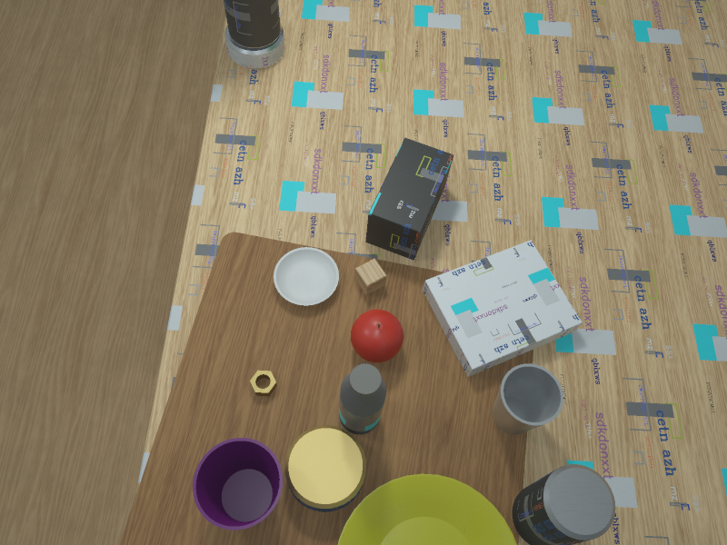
the can near (x=564, y=507) range from camera = 59.3 cm.
sensor-to-spot at (x=247, y=504) distance = 69.2 cm.
d(the cube near (x=370, y=276), the spot at (x=532, y=271)) = 19.8 cm.
the spot at (x=578, y=525) or the box near (x=500, y=307) farther away = The box near (x=500, y=307).
the cube near (x=370, y=276)-the bottle near (x=362, y=400) closer to camera = The bottle.
the box near (x=500, y=307) to the spot at (x=332, y=509) dist = 29.9 cm.
